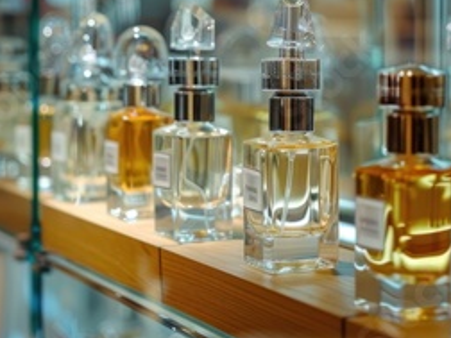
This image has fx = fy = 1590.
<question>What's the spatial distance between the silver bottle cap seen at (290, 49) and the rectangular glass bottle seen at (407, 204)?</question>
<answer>Approx. 123 millimetres.</answer>
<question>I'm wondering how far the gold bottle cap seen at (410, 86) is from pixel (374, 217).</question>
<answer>Approx. 56 millimetres.</answer>
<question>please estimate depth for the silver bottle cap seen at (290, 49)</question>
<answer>Approx. 736 millimetres.</answer>
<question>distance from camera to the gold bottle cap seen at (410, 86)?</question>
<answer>Approx. 645 millimetres.</answer>
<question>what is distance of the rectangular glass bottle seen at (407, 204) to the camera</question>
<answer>Approx. 645 millimetres.</answer>
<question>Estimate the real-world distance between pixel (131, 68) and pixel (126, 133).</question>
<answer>Approx. 44 millimetres.</answer>
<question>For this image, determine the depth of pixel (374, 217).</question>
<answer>Approx. 653 millimetres.</answer>
